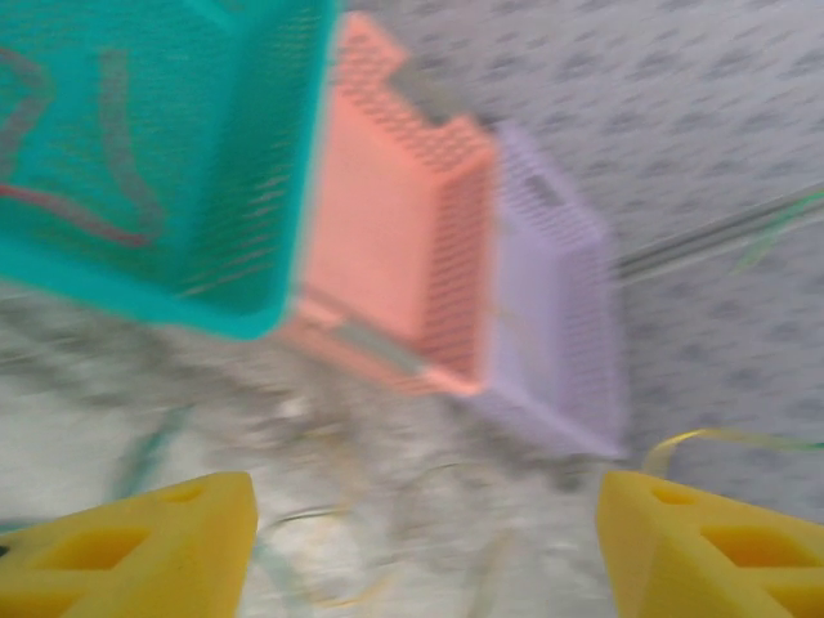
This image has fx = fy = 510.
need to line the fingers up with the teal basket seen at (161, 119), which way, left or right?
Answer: left
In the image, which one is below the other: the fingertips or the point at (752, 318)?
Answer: the fingertips
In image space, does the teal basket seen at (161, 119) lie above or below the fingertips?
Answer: above
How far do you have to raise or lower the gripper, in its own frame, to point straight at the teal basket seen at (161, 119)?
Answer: up 1.6 inches
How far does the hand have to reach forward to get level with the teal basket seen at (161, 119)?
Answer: 12.5 inches
